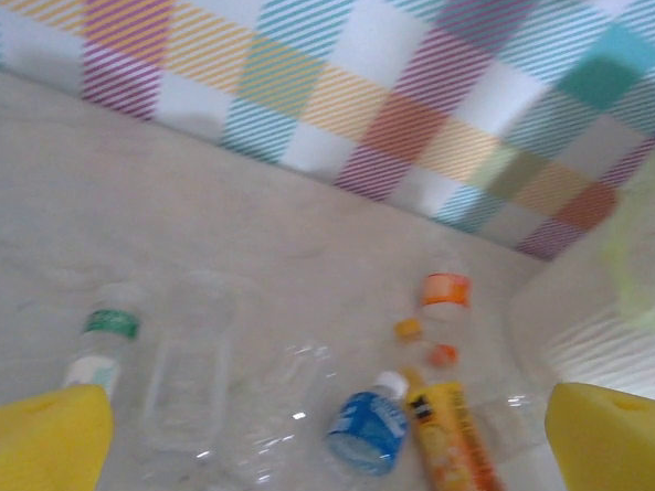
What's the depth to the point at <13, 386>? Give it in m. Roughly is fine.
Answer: Close to 0.33 m.
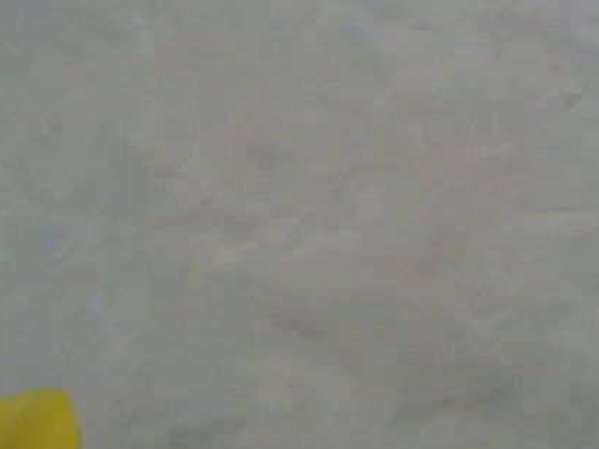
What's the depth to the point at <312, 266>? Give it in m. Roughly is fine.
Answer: Close to 0.17 m.
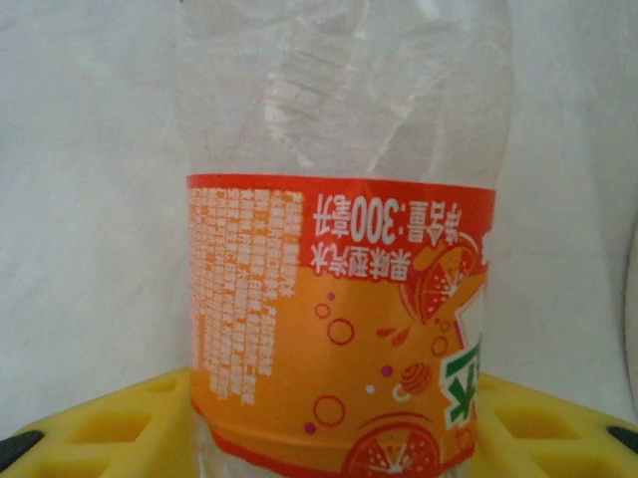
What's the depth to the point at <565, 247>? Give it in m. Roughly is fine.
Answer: Close to 0.12 m.
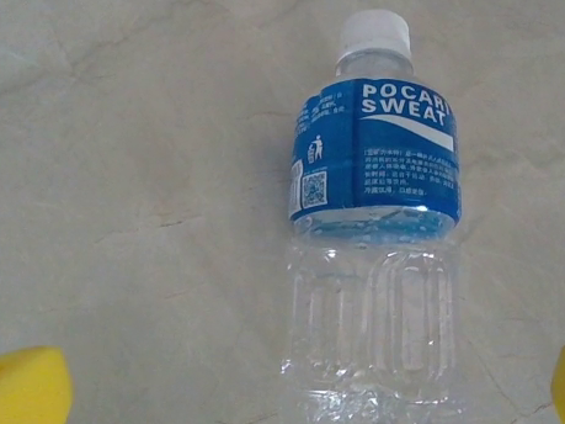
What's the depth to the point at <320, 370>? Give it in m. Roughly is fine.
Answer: Close to 0.20 m.
